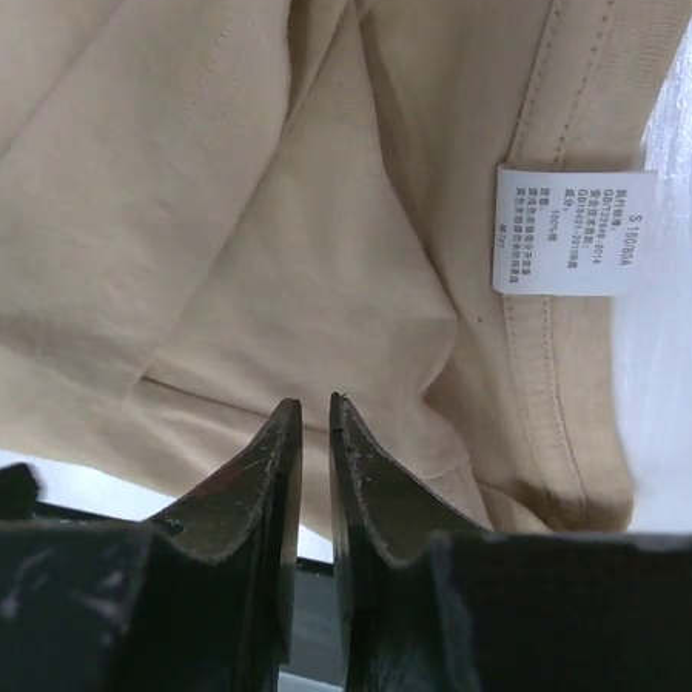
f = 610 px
Question: Pulling the white care label seen at [569, 228] to centre it in the picture: is the trailing edge its right or left side?
Answer: right

Question: Measuring x from the photo's centre, increasing to the right, is the white care label seen at [569, 228]'s horizontal error positive or negative?
Answer: positive

